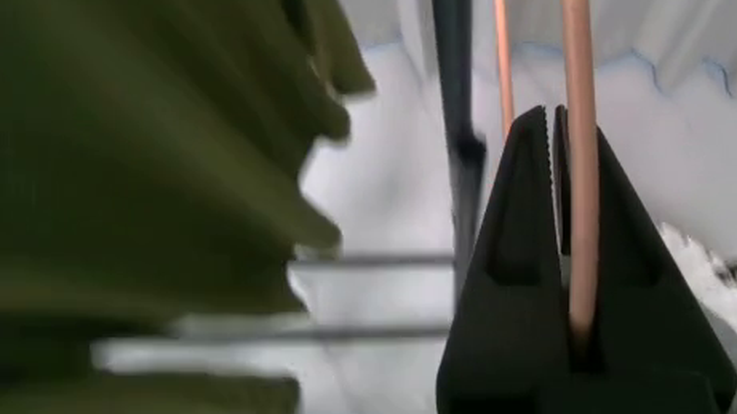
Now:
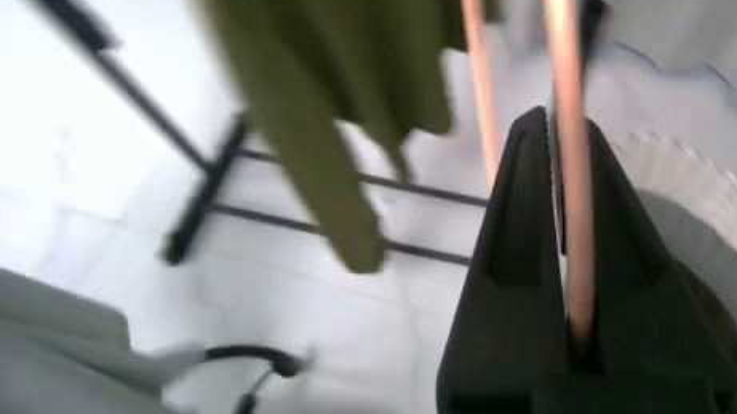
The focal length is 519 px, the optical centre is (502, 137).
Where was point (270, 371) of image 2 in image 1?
out of view
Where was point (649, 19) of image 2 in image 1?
[557, 14]
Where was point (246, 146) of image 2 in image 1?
hidden
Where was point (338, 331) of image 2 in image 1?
out of view
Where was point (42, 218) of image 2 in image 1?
out of view
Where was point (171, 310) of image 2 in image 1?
out of view
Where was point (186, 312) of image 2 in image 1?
out of view
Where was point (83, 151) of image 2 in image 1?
out of view
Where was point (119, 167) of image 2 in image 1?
out of view
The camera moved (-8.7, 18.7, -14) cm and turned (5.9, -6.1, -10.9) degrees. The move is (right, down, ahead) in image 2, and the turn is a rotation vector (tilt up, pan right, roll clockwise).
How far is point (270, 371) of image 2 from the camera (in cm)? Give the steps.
Same point in image 1: out of view, so can't triangulate
Depth ≈ 101.8 cm
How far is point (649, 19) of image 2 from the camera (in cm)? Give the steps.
Same point in image 1: (557, 14)
Lens distortion: small
With the camera's turn undone = (557, 14) rotated by (-5.9, 6.1, 10.9) degrees = (629, 85)
Parallax in y = 85 − 19 = 66 px
Pixels from centre = 85 − 137 = -52 px
Depth = (focal length × move down − pixels from centre × move ahead) / parallax = (519 × 18.7 − (-52) × (-14)) / 66 = (9705.3 − 728) / 66 = 8977.3 / 66 = 136.0 cm
